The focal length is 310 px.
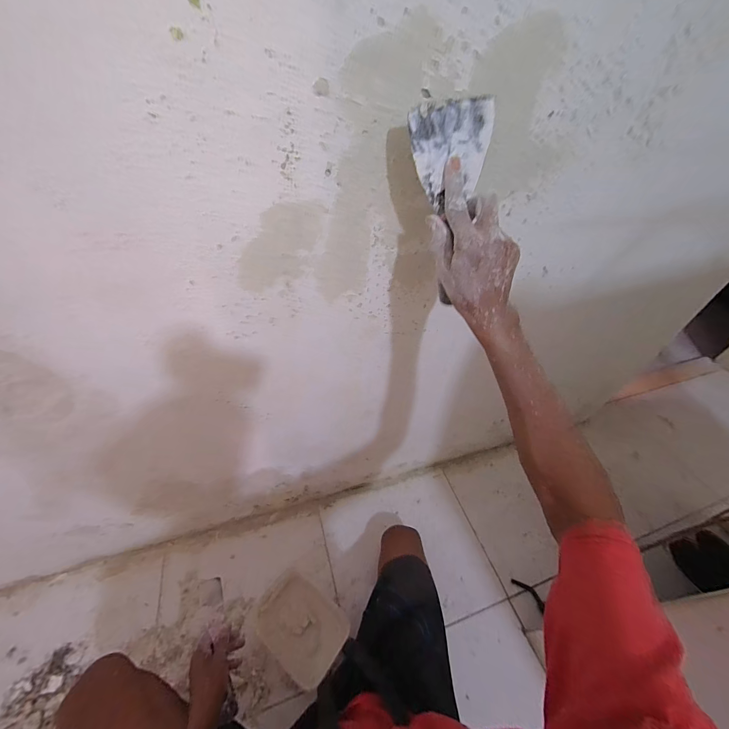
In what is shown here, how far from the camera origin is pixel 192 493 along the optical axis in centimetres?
69.4

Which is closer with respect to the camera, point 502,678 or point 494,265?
point 494,265

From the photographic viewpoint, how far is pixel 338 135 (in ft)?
1.005

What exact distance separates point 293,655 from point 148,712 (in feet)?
0.879

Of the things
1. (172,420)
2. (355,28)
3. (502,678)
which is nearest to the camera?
(355,28)

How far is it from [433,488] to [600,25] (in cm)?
92.9

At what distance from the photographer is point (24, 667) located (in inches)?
25.74

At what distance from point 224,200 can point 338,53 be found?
0.537ft

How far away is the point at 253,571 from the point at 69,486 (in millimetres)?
471

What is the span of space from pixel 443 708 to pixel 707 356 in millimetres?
2131

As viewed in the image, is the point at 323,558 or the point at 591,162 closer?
the point at 591,162

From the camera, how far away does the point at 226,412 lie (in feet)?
1.786

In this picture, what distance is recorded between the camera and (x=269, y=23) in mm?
242

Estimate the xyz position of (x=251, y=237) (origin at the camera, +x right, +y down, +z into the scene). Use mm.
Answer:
(-126, -142, 347)

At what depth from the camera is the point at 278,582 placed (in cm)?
73.6

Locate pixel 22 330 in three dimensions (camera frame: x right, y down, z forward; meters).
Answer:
(-0.386, -0.039, 0.351)

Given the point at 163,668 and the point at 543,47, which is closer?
the point at 543,47

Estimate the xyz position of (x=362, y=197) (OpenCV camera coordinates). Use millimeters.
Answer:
(-2, -191, 354)

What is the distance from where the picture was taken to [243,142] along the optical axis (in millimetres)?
288

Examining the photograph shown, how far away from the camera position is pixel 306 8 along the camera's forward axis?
0.797 feet

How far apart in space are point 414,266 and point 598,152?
275mm

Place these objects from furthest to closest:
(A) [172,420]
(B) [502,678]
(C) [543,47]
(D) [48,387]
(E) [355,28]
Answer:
1. (B) [502,678]
2. (A) [172,420]
3. (D) [48,387]
4. (C) [543,47]
5. (E) [355,28]

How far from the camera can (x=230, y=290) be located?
0.384 m
